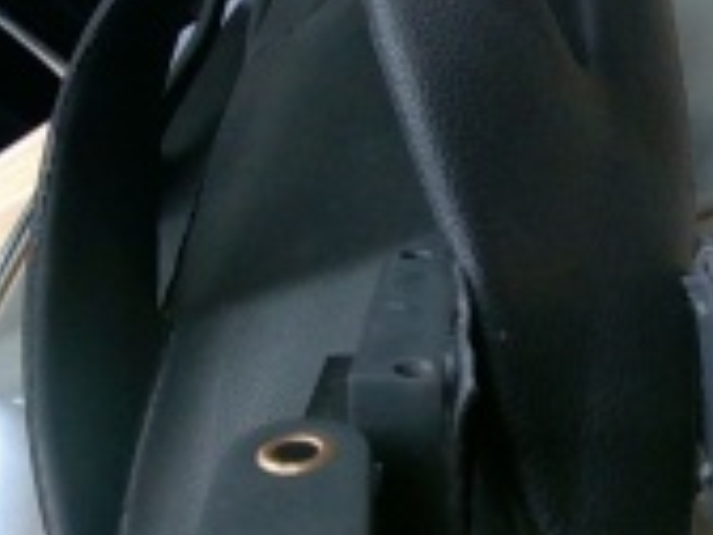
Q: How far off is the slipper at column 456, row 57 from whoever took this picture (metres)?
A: 0.10 m
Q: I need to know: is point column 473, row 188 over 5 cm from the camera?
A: yes
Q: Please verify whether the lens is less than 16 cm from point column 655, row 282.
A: yes
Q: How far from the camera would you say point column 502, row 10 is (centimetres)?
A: 10 cm
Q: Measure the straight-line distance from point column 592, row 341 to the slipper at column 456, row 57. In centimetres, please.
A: 3 cm
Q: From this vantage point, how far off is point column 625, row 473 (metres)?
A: 0.09 m
